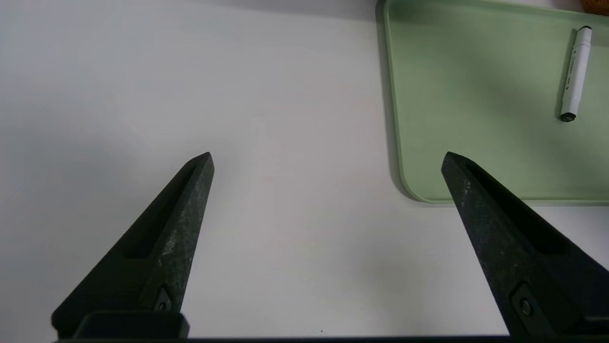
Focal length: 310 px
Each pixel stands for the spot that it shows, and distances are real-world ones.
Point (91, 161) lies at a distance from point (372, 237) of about 277 mm.
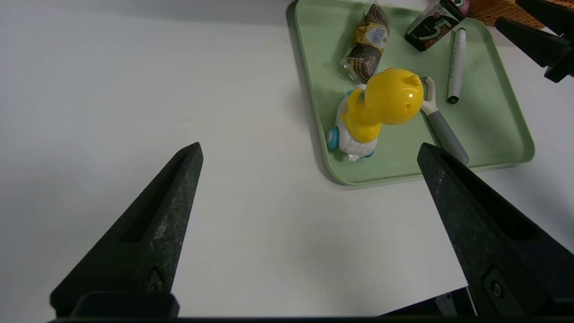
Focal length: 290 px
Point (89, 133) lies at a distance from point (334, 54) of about 305 mm.
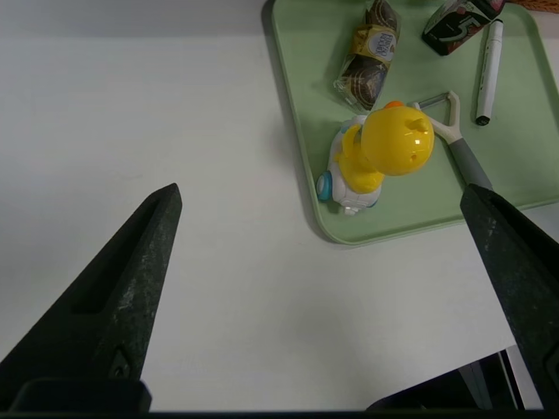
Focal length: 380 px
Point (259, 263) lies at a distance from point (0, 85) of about 249 mm.
